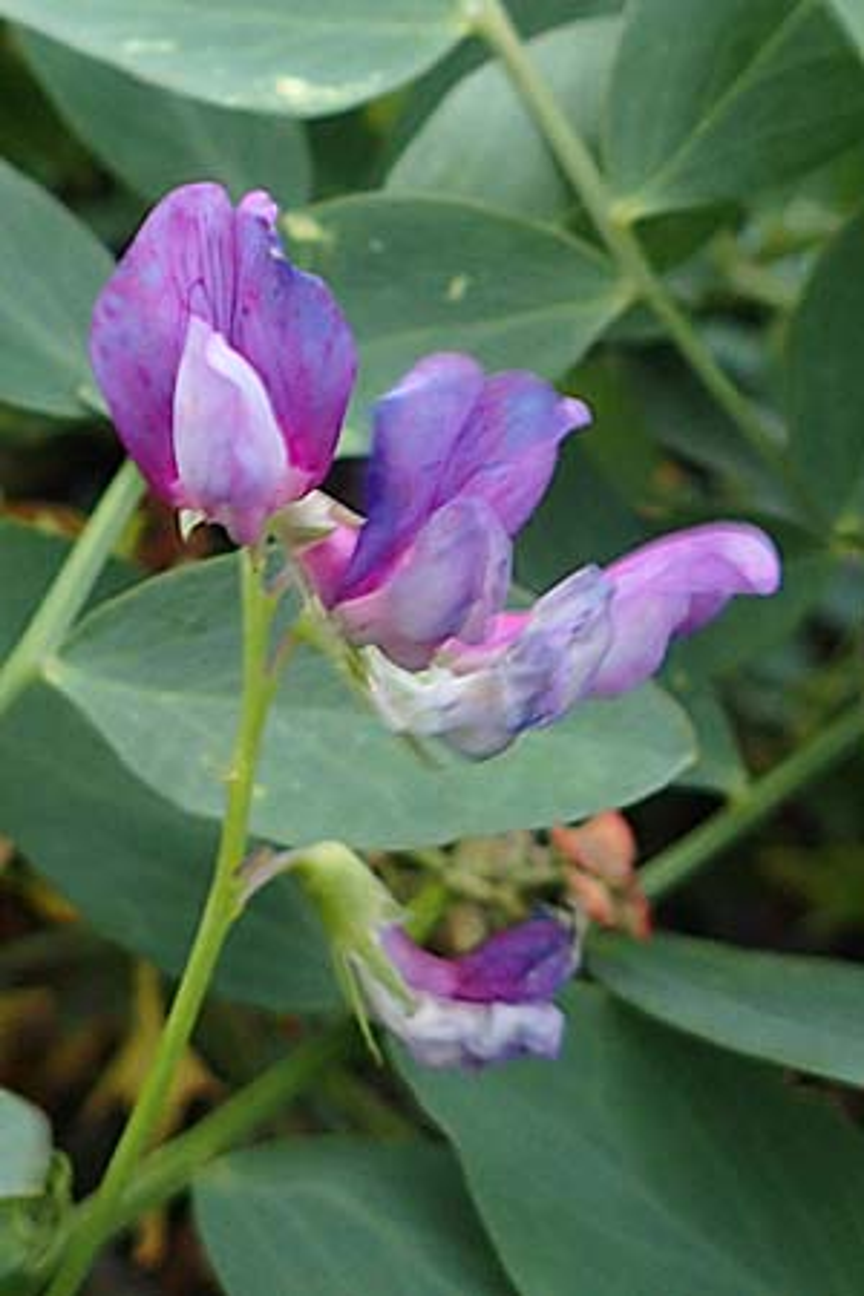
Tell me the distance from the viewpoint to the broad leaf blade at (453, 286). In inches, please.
~11.3 inches

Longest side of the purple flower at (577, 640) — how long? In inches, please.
~0.9 inches

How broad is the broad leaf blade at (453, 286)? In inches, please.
~0.7 inches

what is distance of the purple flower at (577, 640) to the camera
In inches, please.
~9.0 inches

